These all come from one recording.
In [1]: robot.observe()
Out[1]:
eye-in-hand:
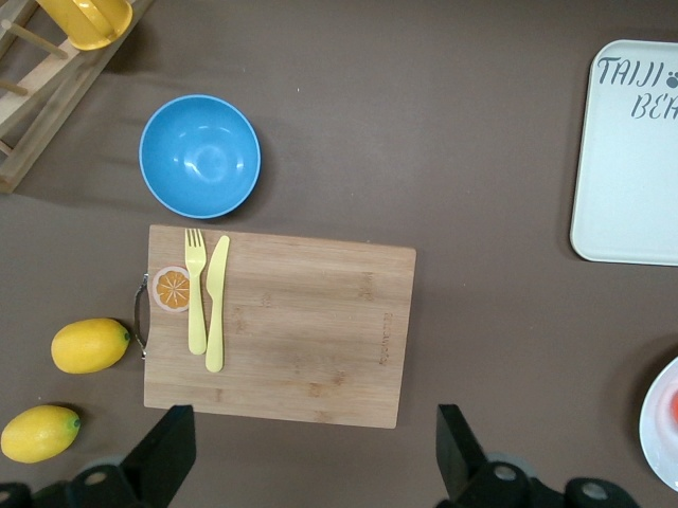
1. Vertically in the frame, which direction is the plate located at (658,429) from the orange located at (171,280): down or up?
Down
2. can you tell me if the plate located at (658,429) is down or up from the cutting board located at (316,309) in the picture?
Down
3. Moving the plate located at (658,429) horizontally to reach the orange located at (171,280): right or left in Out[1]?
Left
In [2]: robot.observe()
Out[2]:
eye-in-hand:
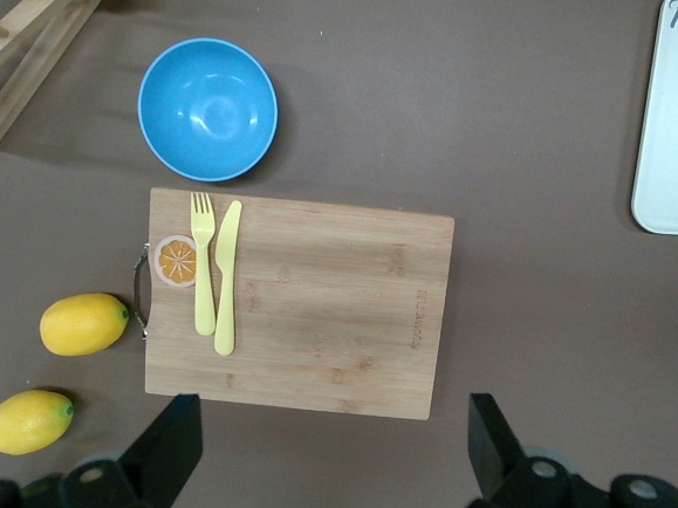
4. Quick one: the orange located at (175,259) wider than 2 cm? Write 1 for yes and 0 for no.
1
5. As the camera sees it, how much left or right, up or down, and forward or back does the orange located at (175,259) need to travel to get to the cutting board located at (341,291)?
17.9 cm to the right / 3.5 cm down / 1.1 cm forward
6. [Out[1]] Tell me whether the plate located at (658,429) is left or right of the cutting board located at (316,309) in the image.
Right
